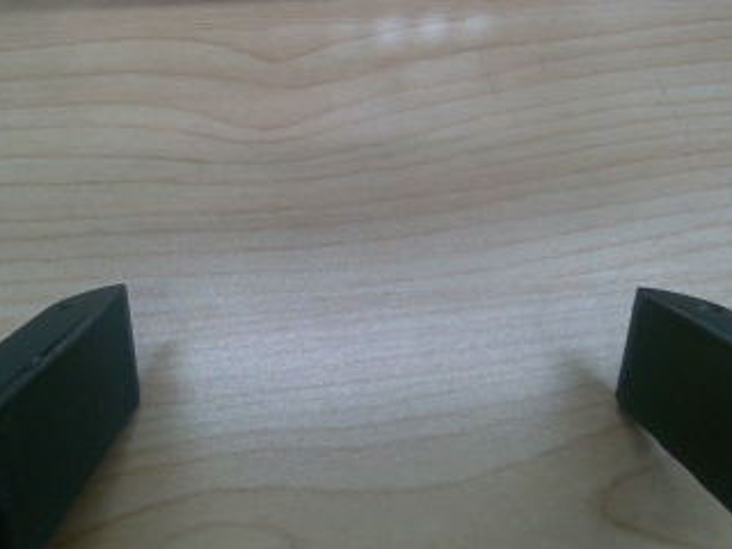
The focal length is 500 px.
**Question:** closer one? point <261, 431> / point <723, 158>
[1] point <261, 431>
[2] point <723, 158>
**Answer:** [1]

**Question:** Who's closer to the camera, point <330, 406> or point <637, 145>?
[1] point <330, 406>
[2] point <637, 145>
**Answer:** [1]

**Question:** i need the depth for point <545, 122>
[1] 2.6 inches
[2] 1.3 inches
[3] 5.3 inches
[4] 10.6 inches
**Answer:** [3]

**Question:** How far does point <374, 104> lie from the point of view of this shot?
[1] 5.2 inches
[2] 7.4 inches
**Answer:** [1]

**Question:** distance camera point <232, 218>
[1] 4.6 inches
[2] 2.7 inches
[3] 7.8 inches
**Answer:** [1]

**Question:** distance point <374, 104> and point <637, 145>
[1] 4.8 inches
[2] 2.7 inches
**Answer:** [2]

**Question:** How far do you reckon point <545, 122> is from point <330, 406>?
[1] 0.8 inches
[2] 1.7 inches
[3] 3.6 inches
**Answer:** [3]

